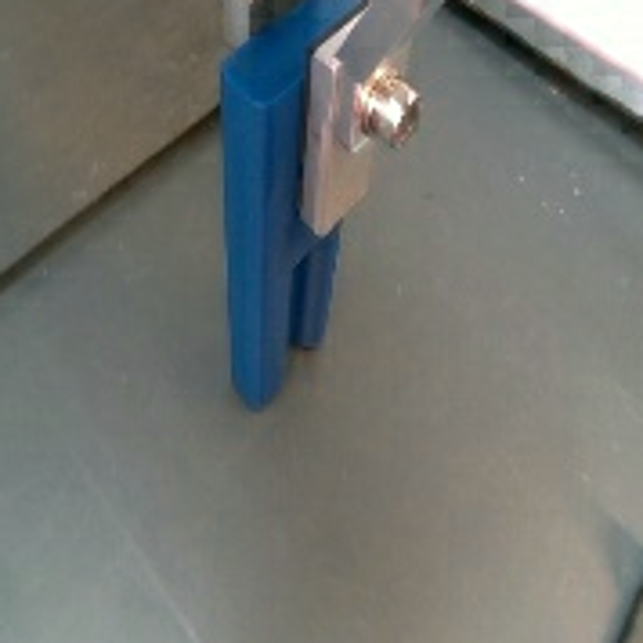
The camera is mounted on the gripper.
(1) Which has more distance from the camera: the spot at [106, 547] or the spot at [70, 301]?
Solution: the spot at [70, 301]
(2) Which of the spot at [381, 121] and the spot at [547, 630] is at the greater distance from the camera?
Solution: the spot at [547, 630]
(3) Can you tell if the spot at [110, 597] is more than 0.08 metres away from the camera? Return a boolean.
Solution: true
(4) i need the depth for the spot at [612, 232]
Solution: approx. 0.250 metres
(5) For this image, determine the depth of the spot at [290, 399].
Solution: approx. 0.199 metres
